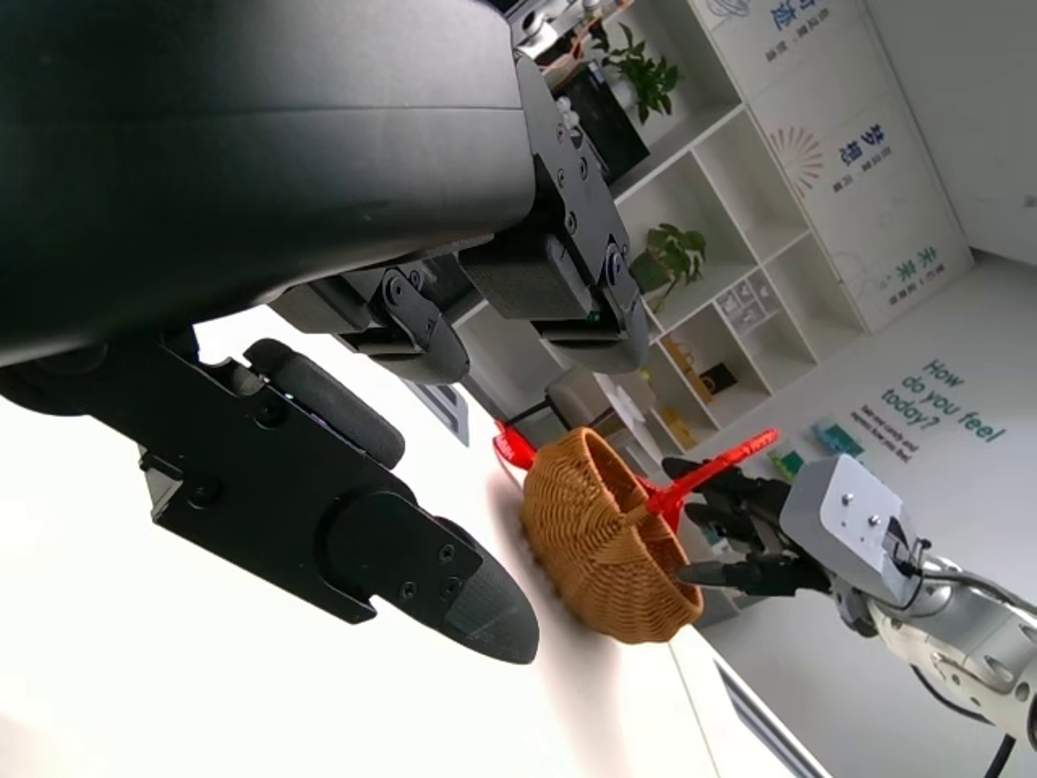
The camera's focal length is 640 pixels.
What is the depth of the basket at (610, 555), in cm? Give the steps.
Real size ≈ 18.0 cm
Edges: (540, 449), (667, 639)
Size in the image = √((667 - 540)² + (639 - 449)²) = 229 px
Distance = focal length × real size / size in the image = 640 × 18.0 / 229 = 50.3 cm
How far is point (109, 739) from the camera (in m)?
0.17
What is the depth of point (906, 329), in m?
3.68
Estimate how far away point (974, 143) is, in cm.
312.7
